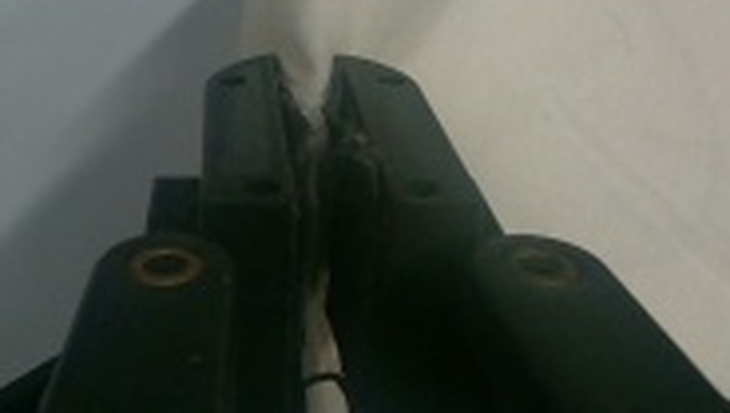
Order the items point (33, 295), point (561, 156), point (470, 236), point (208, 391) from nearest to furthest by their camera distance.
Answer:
point (208, 391), point (470, 236), point (33, 295), point (561, 156)

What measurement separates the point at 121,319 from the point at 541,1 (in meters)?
0.13

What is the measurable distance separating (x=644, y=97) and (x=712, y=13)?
0.03 m

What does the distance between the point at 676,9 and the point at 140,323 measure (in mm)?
141

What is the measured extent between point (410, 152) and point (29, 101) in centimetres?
7.6

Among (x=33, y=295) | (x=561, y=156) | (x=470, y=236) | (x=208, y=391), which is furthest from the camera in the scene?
(x=561, y=156)

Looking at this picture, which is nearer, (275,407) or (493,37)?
(275,407)

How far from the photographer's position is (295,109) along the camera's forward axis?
0.362 ft

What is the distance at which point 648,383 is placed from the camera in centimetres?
6.6

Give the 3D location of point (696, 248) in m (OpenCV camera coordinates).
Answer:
(0.050, 0.006, 0.146)

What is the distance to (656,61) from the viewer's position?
0.17 m

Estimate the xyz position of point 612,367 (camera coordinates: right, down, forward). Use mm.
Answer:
(17, 11, 67)

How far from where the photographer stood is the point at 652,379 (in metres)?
0.07

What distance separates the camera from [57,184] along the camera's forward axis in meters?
0.13

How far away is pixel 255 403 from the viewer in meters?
0.09

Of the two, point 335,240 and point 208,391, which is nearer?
point 208,391

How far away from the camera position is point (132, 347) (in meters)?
0.07

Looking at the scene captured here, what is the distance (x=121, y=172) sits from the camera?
13.5cm

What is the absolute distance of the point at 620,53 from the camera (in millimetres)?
170

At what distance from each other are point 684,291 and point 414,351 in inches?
2.75

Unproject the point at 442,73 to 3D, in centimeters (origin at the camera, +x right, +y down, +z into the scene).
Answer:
(1.3, -2.4, 15.5)

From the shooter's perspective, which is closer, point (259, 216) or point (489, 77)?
point (259, 216)

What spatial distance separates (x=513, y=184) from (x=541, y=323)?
77mm
